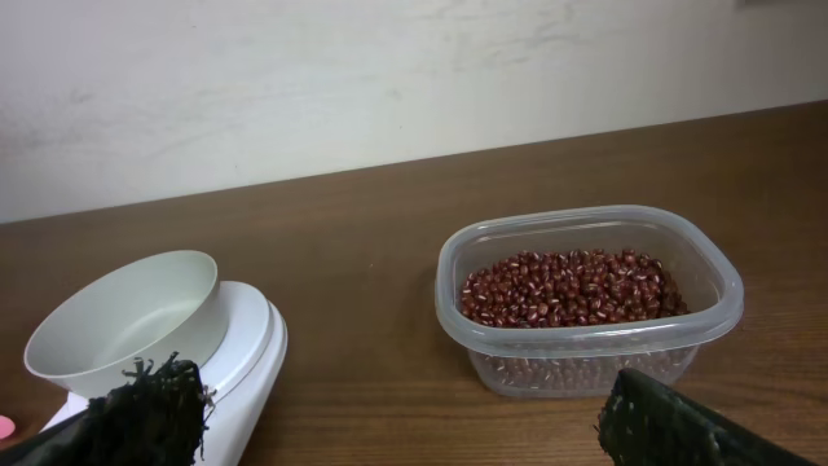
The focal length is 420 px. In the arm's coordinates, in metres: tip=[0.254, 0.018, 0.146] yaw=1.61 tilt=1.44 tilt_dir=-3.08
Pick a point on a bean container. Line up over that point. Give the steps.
Bean container: at (562, 361)
Going straight down, the gripper lands: below the image
Gap right in the image ≈ 0.059 m
Gap up in the image ≈ 0.088 m
Image right, in the arm's axes = (cos(yaw), sin(yaw)) = (cos(1.61), sin(1.61)) = (-0.039, 0.999)
Image up, in the arm's axes = (-sin(yaw), cos(yaw)) = (-0.999, -0.039)
Move = gap right · image right + gap up · image up = 0.059 · (-0.039, 0.999) + 0.088 · (-0.999, -0.039) = (-0.090, 0.056) m
Target = tip + move = (0.254, 0.018) + (-0.090, 0.056) = (0.164, 0.074) m
Distance to move = √((-0.090)² + 0.056²) = 0.106 m
Lined up to begin with (within 0.02 m)? 0.106 ≥ 0.02, so no
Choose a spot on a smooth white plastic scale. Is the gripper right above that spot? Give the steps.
Smooth white plastic scale: at (239, 370)
Going straight down, the gripper lands: below the image
Gap right in the image ≈ -0.139 m
Gap up in the image ≈ 0.124 m
Image right, in the arm's axes = (cos(yaw), sin(yaw)) = (cos(1.61), sin(1.61)) = (-0.039, 0.999)
Image up, in the arm's axes = (-sin(yaw), cos(yaw)) = (-0.999, -0.039)
Move = gap right · image right + gap up · image up = -0.139 · (-0.039, 0.999) + 0.124 · (-0.999, -0.039) = (-0.118, -0.144) m
Target = tip + move = (0.254, 0.018) + (-0.118, -0.144) = (0.136, -0.126) m
Distance to move = √((-0.118)² + (-0.144)²) = 0.186 m
Lined up (within 0.02 m)? 0.186 ≥ 0.02, so no
